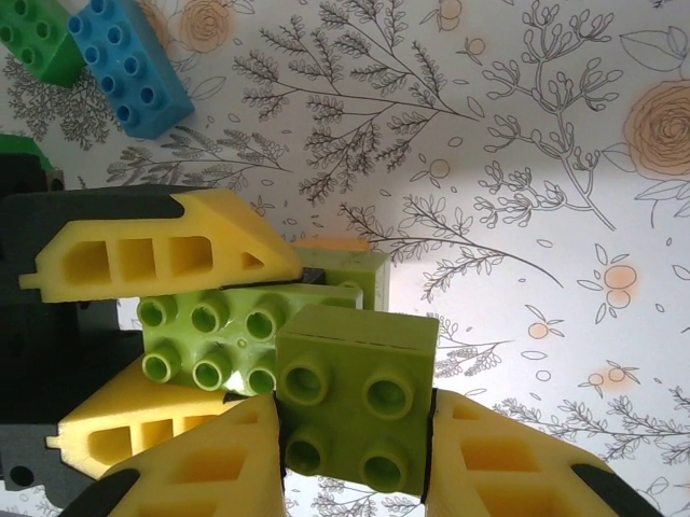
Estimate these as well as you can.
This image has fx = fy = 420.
- Can you estimate how far the square lime brick @ (358, 396) is from the blue brick @ (129, 65)?
[A] 4.6 cm [B] 20.0 cm [C] 9.6 cm [D] 2.2 cm
- [B]
- What's the actual width across the square lime brick @ (358, 396)?
[A] 3.0 cm [B] 1.9 cm [C] 4.9 cm [D] 1.2 cm
- [A]
- Give the depth of the square lime brick @ (358, 396) relative to the camera.
[A] 8.0 cm [B] 3.9 cm
- [A]
